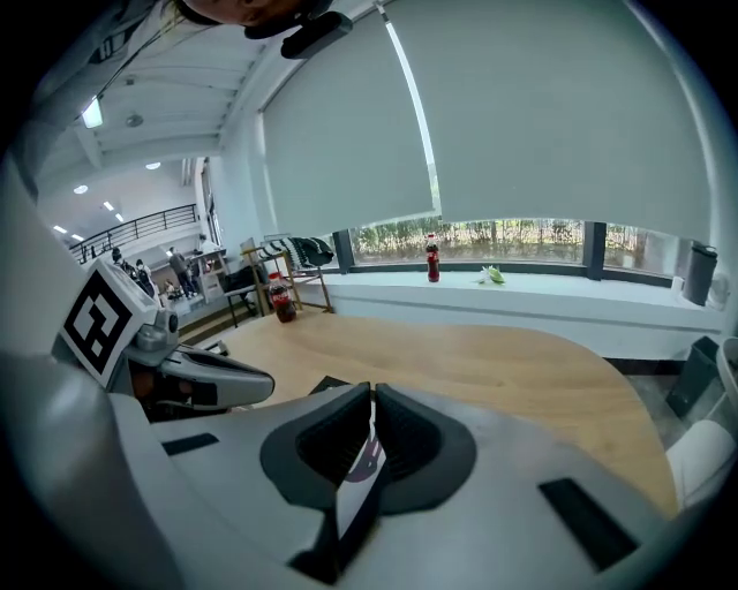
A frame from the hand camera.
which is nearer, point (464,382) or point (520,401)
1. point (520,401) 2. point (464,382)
1
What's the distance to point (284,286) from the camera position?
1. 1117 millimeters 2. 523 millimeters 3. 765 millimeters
2
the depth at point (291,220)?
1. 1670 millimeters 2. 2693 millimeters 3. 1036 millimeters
1
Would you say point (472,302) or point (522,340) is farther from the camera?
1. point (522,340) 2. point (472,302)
2
